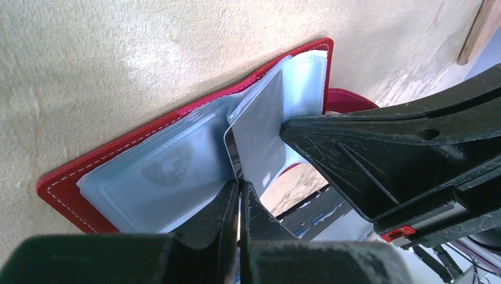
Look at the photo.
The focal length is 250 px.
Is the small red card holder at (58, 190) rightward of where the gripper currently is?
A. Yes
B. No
B
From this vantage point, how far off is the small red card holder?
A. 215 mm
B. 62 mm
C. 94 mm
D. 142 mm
C
